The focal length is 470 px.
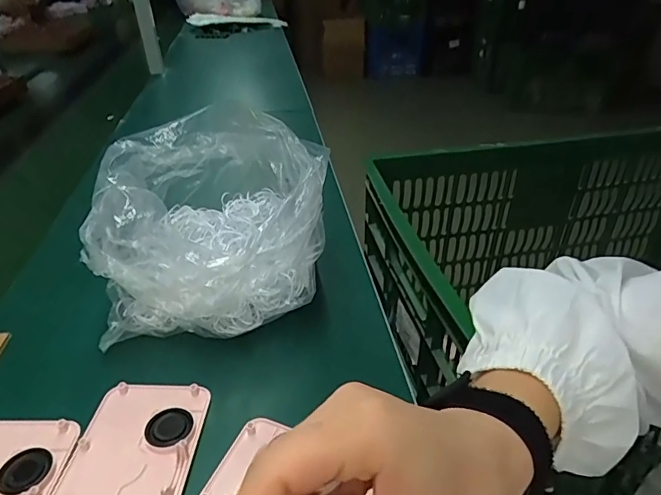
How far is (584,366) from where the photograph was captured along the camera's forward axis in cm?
26.9

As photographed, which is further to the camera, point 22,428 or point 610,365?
point 22,428

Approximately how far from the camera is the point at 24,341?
1.670 ft

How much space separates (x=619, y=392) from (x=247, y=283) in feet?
1.062

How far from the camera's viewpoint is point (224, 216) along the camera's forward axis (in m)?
0.558

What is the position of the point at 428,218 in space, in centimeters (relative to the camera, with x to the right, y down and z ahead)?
(16.5, -4.9, 79.8)

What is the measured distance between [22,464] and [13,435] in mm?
42

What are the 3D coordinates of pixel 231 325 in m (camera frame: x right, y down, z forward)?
(-0.101, 0.080, 0.486)

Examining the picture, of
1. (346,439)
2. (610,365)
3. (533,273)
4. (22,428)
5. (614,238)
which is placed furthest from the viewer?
(614,238)

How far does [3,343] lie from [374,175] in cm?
48.0

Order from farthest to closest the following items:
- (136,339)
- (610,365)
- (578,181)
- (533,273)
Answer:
(578,181) > (136,339) > (533,273) > (610,365)

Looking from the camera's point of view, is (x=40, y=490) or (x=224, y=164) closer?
(x=40, y=490)

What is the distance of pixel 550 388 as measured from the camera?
0.255 meters

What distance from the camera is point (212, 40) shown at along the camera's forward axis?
196.5 cm

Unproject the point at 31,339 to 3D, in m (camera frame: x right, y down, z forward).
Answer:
(-0.321, 0.099, 0.509)

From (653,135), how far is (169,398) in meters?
0.853

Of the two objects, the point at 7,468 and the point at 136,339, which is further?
the point at 136,339

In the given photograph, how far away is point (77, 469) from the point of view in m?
0.374

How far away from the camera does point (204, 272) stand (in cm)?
41.8

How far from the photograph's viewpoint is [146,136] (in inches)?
21.77

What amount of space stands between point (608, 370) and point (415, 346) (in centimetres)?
33.6

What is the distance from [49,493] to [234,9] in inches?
99.04

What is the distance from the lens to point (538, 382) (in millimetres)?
258
